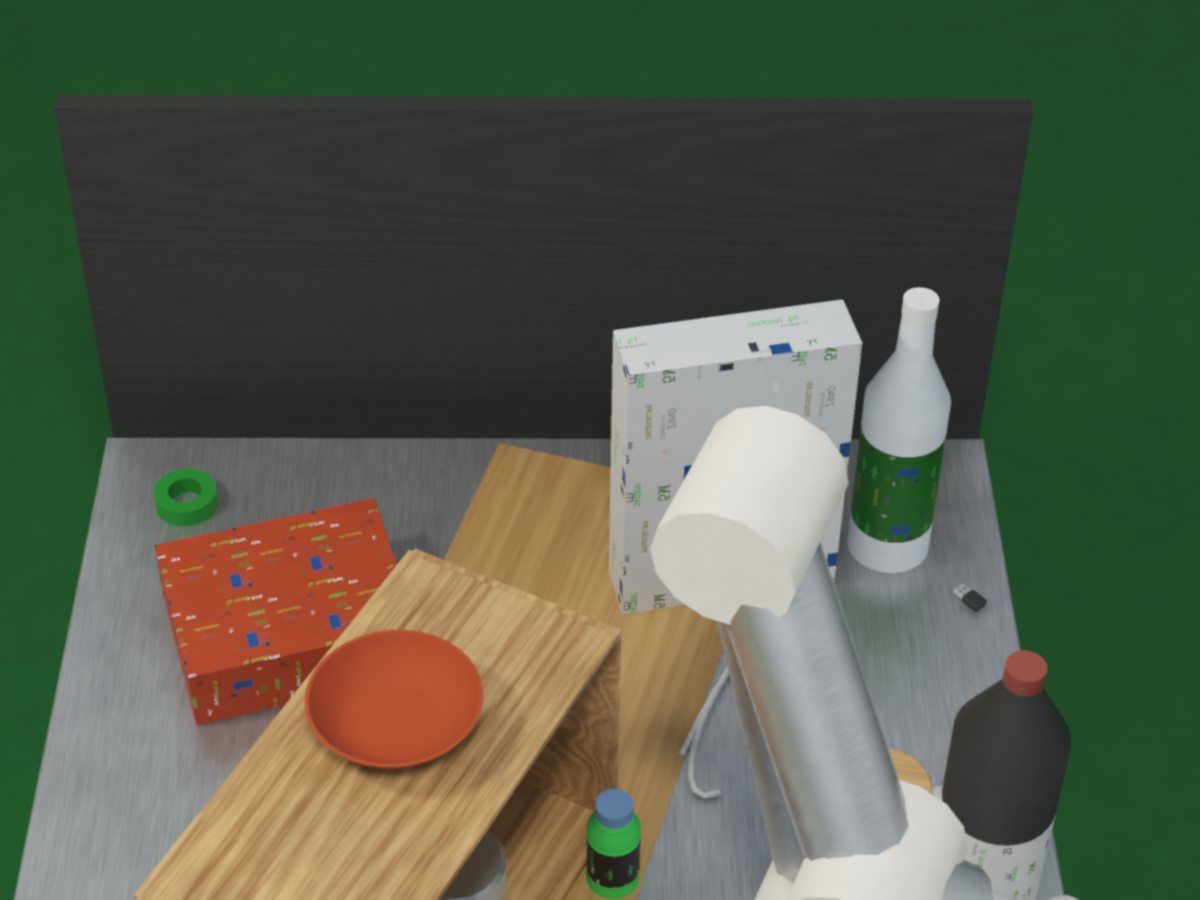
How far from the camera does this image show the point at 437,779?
174.0 centimetres

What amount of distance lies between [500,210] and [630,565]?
0.360 meters

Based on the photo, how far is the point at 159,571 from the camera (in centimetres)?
215.7

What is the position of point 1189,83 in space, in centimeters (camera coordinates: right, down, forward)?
(99.2, -61.7, 402.2)

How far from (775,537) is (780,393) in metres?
0.564

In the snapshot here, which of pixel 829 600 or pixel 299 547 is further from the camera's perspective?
pixel 299 547

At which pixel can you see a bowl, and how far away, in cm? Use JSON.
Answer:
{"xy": [394, 698], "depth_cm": 178.9}

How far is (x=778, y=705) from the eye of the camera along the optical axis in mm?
1523

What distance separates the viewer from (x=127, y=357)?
235.0 centimetres

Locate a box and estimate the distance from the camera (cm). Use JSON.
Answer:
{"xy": [268, 602], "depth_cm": 209.4}

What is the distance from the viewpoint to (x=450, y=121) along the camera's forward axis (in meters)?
2.155

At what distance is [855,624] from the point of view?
2.173 meters

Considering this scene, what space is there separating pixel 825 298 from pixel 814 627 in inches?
32.93

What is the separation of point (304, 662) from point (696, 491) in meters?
0.670

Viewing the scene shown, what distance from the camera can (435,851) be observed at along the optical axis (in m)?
1.694

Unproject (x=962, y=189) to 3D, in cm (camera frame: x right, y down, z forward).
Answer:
(33.6, -24.1, 221.3)

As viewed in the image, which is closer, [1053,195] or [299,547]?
[299,547]

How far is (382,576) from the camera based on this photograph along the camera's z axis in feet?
6.949

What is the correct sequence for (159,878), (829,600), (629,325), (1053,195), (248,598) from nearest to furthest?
(829,600)
(159,878)
(248,598)
(629,325)
(1053,195)
